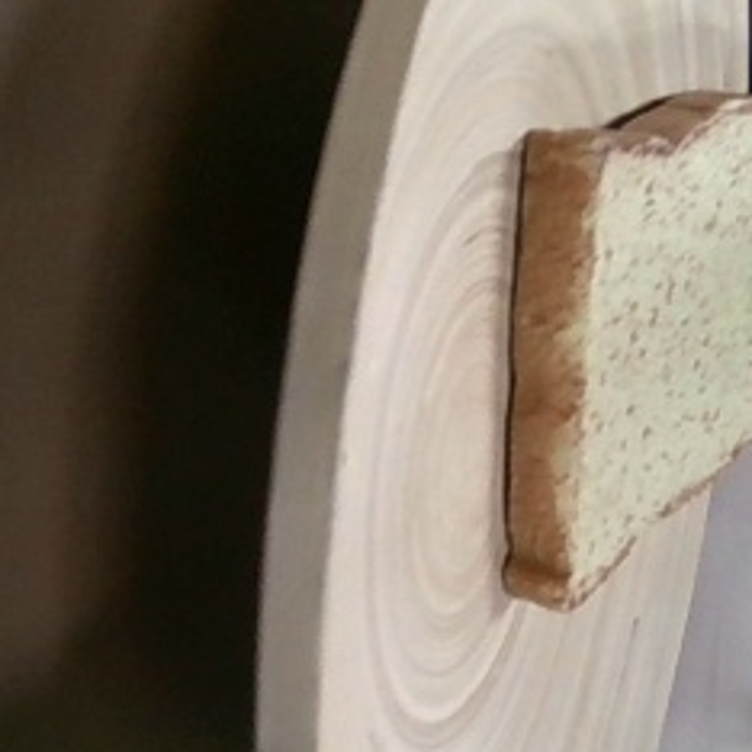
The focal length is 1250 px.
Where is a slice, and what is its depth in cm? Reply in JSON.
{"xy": [666, 249], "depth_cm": 30.1}
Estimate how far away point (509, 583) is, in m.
0.31
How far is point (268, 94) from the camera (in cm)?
20.4
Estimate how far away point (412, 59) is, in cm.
13.7
